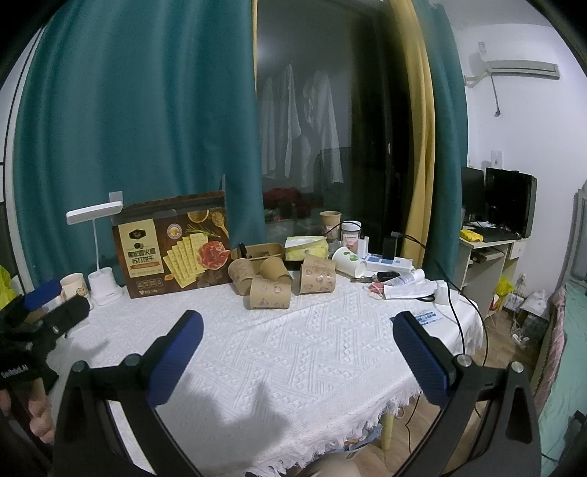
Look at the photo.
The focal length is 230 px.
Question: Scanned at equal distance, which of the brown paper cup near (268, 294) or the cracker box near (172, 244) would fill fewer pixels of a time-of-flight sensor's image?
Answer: The brown paper cup.

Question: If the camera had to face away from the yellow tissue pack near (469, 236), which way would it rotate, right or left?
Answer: Left.

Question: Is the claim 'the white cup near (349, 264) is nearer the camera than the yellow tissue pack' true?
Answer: Yes.

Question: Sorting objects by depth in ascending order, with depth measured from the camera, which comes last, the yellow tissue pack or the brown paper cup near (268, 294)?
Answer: The yellow tissue pack.

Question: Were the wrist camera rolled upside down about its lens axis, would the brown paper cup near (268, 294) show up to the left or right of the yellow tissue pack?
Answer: Right.

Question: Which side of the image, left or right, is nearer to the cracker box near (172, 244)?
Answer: Left.

